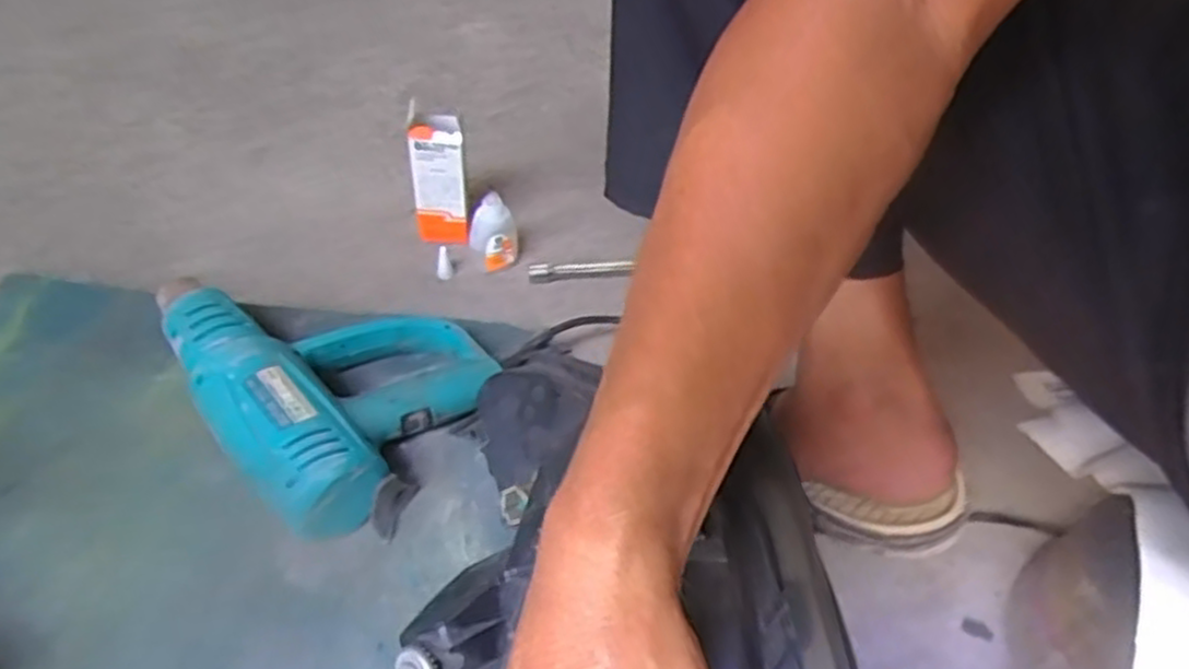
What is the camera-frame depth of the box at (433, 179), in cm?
73.3
